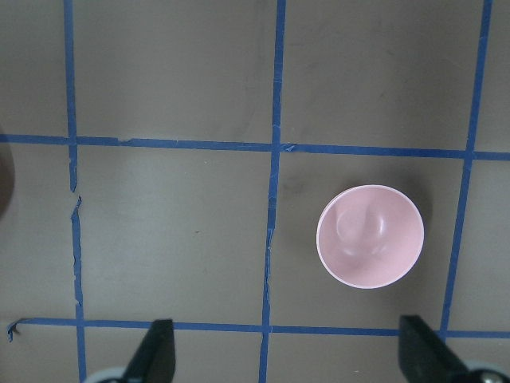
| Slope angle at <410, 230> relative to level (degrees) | 64° |
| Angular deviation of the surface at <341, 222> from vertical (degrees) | 86° |
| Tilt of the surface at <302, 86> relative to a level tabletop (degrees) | 0° |
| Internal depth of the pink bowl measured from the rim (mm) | 51 millimetres |
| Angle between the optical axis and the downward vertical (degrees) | 10° |
